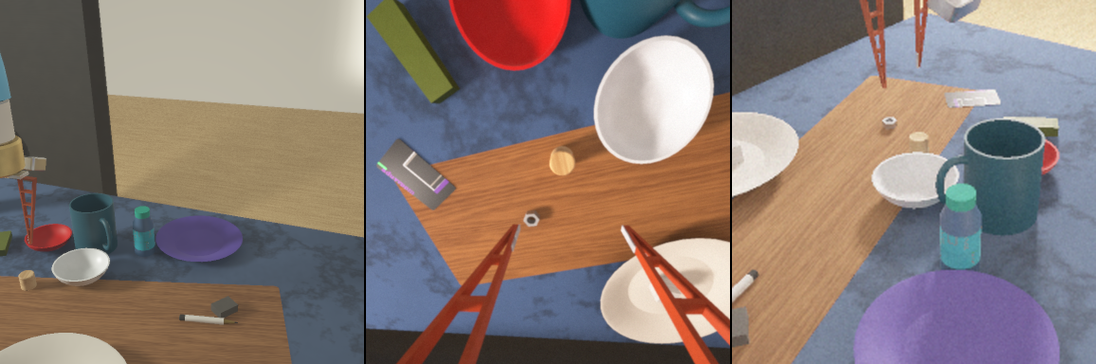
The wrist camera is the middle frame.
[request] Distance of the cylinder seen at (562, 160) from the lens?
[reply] The camera is 0.190 m from the cylinder seen at (562, 160).
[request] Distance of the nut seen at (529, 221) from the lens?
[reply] The camera is 0.249 m from the nut seen at (529, 221).
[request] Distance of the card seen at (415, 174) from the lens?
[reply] The camera is 0.237 m from the card seen at (415, 174).
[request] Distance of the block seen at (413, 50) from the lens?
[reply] The camera is 0.175 m from the block seen at (413, 50).
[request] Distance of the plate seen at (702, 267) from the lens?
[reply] The camera is 0.263 m from the plate seen at (702, 267).
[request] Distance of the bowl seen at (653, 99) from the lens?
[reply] The camera is 0.184 m from the bowl seen at (653, 99).
